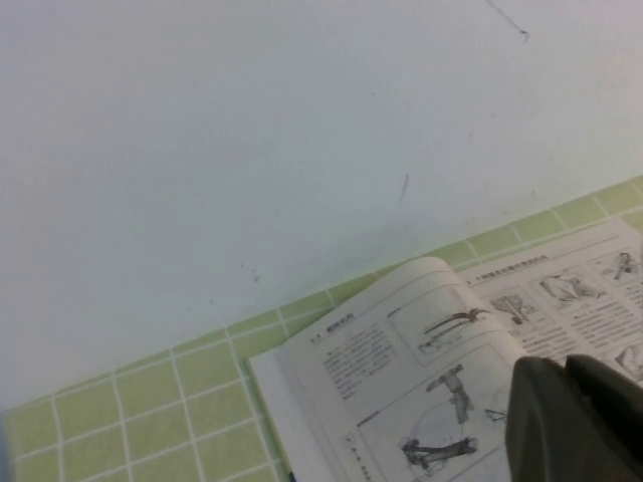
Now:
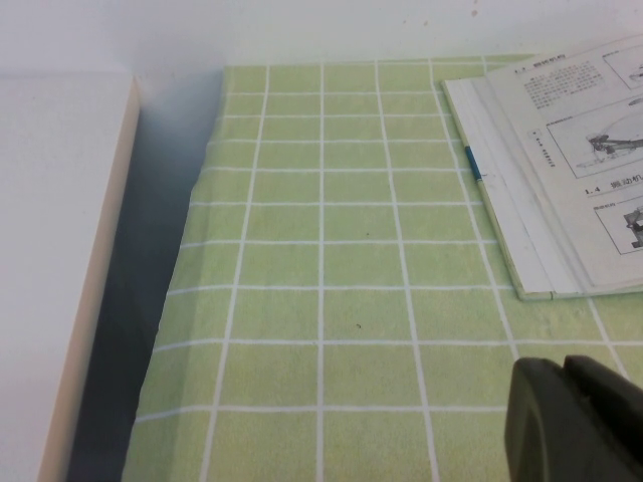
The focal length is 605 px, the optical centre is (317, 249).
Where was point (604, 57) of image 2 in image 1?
[389, 317]
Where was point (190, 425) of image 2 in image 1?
out of view
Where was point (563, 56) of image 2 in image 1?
[351, 316]
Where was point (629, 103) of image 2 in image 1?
[426, 389]
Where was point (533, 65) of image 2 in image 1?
[327, 330]
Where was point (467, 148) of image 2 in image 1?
[291, 475]
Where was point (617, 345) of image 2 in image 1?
out of view
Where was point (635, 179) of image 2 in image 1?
out of view
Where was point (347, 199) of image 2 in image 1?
out of view
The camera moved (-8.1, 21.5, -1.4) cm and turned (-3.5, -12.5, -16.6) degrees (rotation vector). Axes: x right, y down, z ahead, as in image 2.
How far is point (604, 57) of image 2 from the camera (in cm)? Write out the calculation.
Match in image 1: (389, 317)
Lens distortion: small
Without the rotation = (389, 317) rotated by (3.5, 12.5, 16.6) degrees = (507, 321)
Parallax in y = 321 - 57 = 264 px
Pixels from centre = 321 - 249 = 72 px
Depth = (focal length * move down - pixels from centre * move ahead) / parallax = (605 * 21.5 - 72 * (-1.4)) / 264 = (13007.5 - (-100.8)) / 264 = 13108.3 / 264 = 49.7 cm
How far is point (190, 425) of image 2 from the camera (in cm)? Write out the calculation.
Match in image 1: out of view, so can't triangulate
Estimated depth: about 29.5 cm
